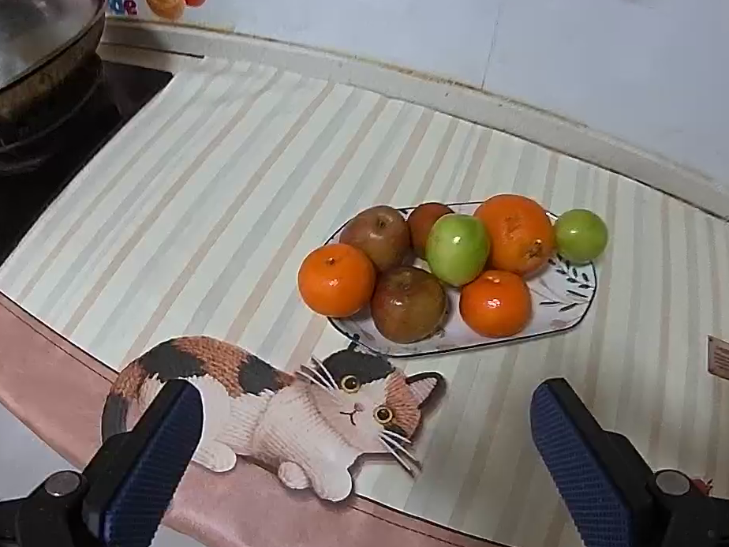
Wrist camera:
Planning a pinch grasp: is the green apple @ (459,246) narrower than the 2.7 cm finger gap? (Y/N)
N

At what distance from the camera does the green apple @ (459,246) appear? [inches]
15.3

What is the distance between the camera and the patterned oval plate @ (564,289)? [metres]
0.458

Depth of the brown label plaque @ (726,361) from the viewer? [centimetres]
42.4

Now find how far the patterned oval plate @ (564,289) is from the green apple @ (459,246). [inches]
5.8

